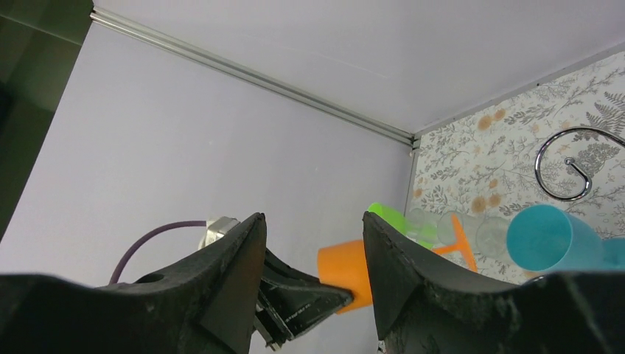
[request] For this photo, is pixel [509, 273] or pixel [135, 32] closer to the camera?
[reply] pixel [509, 273]
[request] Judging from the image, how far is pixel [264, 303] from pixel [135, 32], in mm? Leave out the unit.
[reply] 786
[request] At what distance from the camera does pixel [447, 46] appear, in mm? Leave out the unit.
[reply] 629
